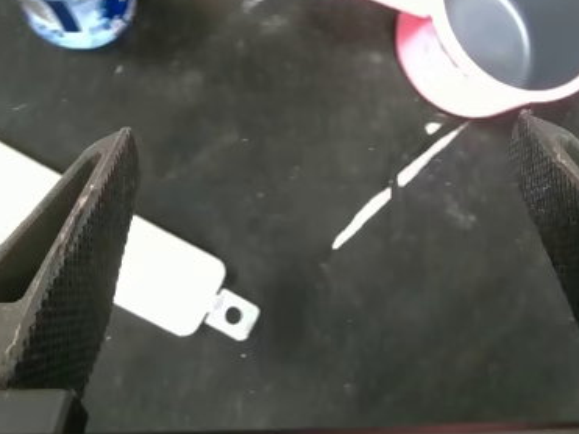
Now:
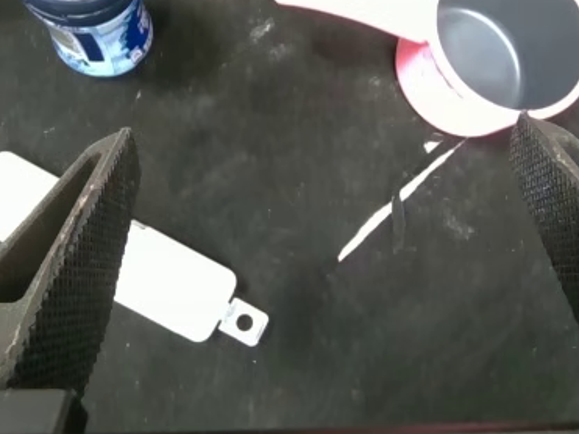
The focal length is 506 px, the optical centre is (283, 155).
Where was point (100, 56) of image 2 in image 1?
[76, 27]
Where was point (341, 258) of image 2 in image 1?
[335, 246]
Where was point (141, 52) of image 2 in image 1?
[122, 22]
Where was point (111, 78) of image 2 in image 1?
[89, 51]
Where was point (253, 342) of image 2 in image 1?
[242, 336]
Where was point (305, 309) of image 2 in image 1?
[297, 301]
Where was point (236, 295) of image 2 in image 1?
[224, 286]
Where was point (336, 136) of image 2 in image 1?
[332, 117]
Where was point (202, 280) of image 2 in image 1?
[189, 270]
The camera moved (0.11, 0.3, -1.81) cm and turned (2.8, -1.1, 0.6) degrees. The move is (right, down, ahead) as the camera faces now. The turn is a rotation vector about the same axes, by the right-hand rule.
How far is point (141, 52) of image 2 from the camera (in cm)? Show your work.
Same point in image 1: (122, 22)
Lens distortion: small
Corrected for the turn = (122, 22) rotated by (-2.8, 1.1, -0.6) degrees = (133, 50)
Shift in x = 133 - 141 = -8 px, too small to triangulate
Estimated depth ≈ 25.3 cm
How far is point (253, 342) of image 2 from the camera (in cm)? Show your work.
Same point in image 1: (242, 336)
Lens distortion: small
Corrected for the turn = (242, 336) rotated by (-2.8, 1.1, -0.6) degrees = (253, 365)
Shift in y = 365 - 342 = 23 px
Pixels from centre = 365 - 155 = 210 px
Depth = (focal length · move down - pixels from centre · move ahead) / shift = (506 · 0.3 - 210 · (-1.81)) / 23 = (151.8 - (-380.1)) / 23 = 531.9 / 23 = 23.1 cm
